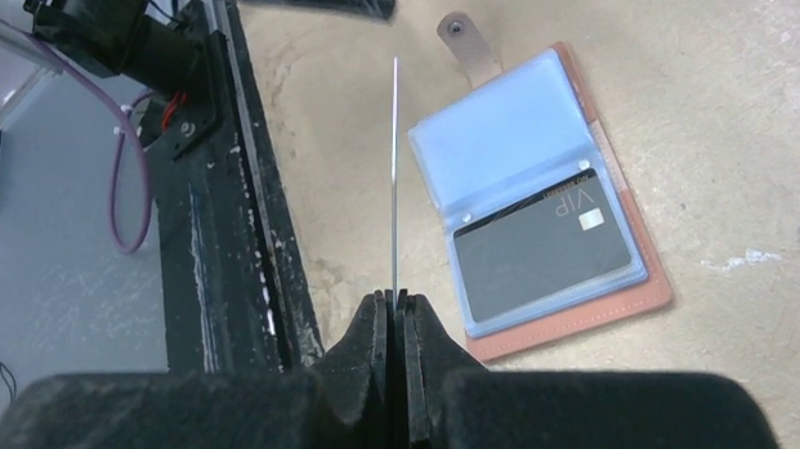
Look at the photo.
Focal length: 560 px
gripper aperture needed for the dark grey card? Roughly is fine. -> Somewhere near 5 cm.
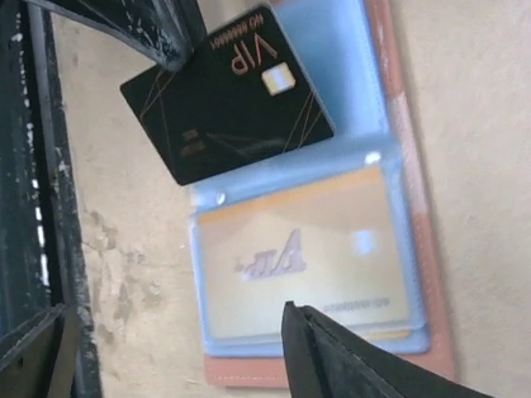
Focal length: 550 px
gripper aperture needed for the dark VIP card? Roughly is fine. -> Somewhere near 5 cm.
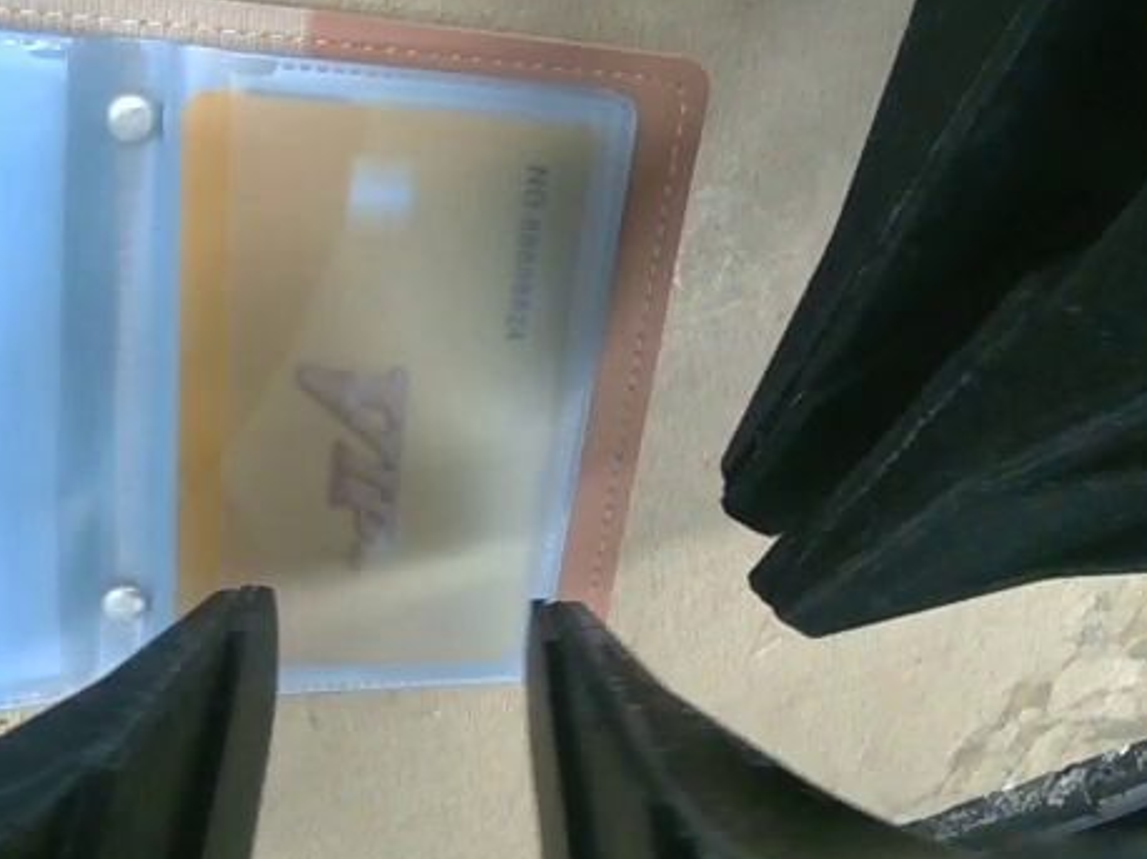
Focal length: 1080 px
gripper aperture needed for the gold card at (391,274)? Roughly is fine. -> Somewhere near 6 cm.
